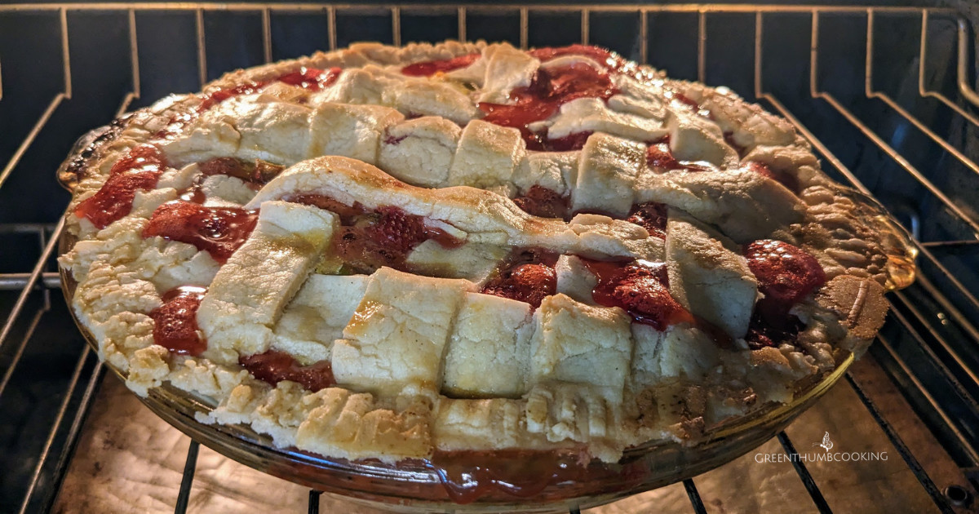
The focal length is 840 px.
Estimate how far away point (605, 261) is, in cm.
23.9
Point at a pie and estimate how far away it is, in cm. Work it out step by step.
Position in the image: (471, 254)
Opposite edges: (72, 230), (905, 265)
Size in the image = sqrt((905 - 72)^2 + (265 - 230)^2) = 834 px
Physical size: about 24.0 cm
Distance from the camera = focal length * physical size / size in the image = 840 * 24.0 / 834 = 24.2 cm
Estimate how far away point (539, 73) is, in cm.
31.6
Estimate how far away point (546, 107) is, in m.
0.30
